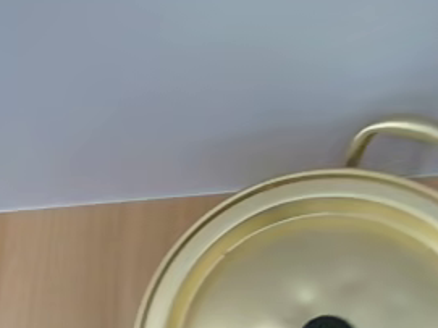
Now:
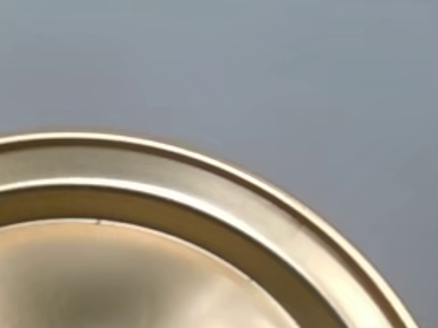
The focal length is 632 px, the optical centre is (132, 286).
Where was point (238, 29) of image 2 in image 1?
out of view
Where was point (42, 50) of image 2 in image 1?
out of view
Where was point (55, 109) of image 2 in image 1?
out of view
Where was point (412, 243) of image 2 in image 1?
out of view
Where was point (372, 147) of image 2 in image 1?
out of view
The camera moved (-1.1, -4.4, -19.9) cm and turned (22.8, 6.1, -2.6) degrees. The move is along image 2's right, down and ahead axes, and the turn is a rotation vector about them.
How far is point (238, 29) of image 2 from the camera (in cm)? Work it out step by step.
In image 1: out of view, so can't triangulate
Estimated depth ≈ 25.7 cm
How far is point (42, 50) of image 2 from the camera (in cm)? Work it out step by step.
In image 1: out of view, so can't triangulate
Estimated depth ≈ 26.8 cm
